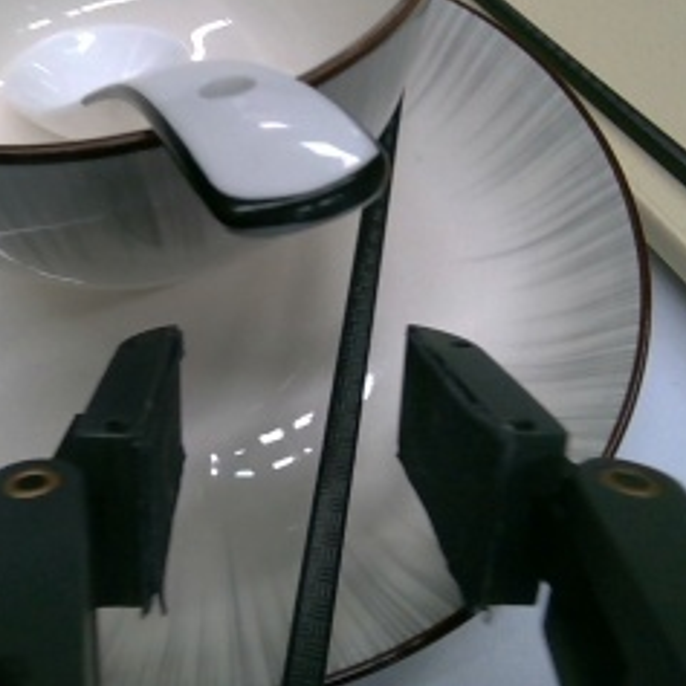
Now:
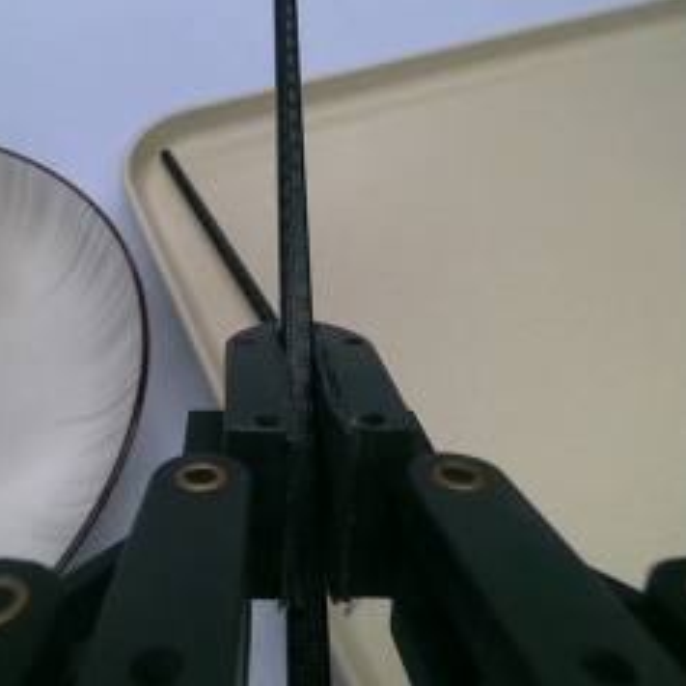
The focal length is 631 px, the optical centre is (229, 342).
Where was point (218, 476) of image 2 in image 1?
on the gripper
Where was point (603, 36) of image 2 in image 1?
out of view
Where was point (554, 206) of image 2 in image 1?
out of view
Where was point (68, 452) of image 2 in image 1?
[495, 289]
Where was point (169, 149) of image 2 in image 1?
out of view
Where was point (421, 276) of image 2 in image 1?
out of view
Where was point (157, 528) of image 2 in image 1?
on the gripper
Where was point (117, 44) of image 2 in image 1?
out of view
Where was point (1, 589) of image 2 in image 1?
on the gripper
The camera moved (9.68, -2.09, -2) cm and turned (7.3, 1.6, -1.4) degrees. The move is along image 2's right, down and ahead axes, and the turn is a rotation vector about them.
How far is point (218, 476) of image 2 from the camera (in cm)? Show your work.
In image 1: it moves with the camera, so can't triangulate
Depth: about 7.2 cm
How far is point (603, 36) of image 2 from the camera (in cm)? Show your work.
In image 1: out of view, so can't triangulate
Depth: about 28.7 cm
